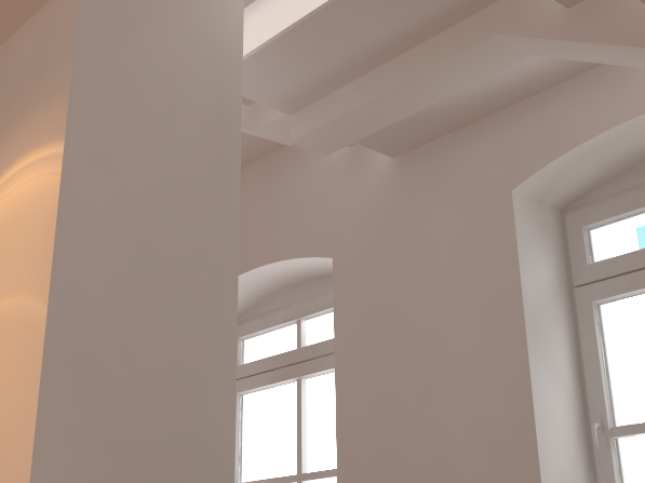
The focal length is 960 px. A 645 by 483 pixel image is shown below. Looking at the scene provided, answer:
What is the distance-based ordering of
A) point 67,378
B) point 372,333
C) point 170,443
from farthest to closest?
point 372,333
point 170,443
point 67,378

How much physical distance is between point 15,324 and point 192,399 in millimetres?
597

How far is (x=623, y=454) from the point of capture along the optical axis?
13.5 feet

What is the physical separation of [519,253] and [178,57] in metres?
1.61

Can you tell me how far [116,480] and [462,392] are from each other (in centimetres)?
172

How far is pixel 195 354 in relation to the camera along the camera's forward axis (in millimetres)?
3090

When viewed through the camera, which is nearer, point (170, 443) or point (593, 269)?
point (170, 443)

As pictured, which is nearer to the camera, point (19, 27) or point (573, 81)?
point (19, 27)

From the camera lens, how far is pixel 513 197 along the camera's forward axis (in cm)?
408

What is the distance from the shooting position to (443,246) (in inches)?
169

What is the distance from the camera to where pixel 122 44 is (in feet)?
10.6

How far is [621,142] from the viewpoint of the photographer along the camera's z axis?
12.8 ft

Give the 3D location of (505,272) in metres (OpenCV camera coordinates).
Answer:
(0.75, 0.13, 4.01)

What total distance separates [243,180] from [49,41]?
2403 mm

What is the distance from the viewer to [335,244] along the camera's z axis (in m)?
4.85

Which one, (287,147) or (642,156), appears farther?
(287,147)

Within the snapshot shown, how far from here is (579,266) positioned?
4146mm

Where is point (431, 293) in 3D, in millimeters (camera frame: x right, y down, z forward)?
(482, 229, 4291)

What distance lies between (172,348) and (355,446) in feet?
5.34

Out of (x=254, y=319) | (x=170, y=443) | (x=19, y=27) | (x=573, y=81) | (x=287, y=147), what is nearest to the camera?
(x=170, y=443)

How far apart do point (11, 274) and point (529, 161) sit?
85.5 inches

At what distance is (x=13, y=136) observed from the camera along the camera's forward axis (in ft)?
10.8

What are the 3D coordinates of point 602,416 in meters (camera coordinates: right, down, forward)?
(1.11, 0.70, 3.91)
